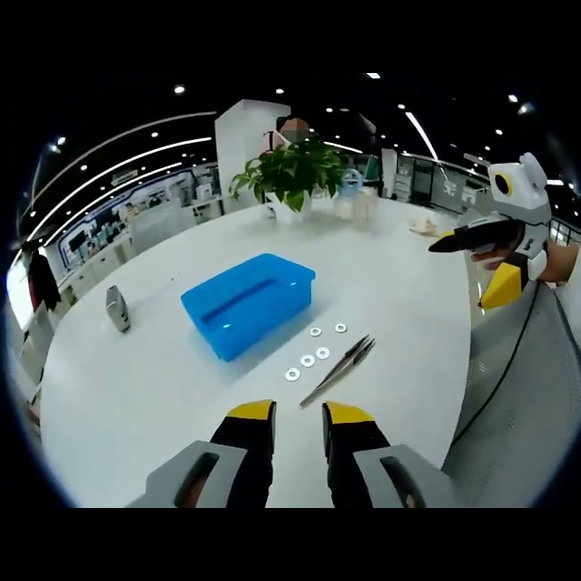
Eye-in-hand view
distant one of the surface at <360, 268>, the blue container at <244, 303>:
the surface at <360, 268>
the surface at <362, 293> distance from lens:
12 inches
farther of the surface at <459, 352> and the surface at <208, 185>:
the surface at <208, 185>
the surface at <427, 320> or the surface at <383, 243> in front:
the surface at <427, 320>
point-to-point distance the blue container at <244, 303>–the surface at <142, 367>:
8 inches
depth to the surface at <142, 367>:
8 inches
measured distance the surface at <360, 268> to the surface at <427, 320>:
7 inches
